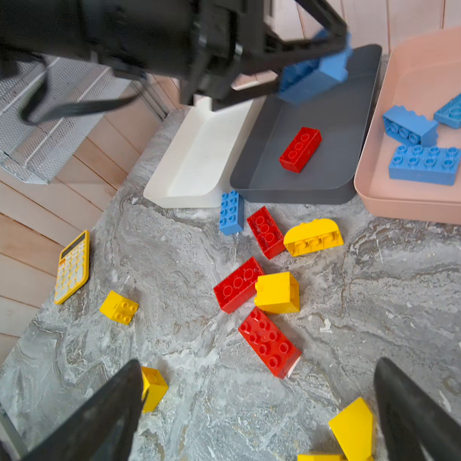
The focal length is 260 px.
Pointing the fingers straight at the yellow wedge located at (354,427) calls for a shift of seven centimetres right and twelve centimetres down.
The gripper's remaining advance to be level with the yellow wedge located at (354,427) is four centimetres.
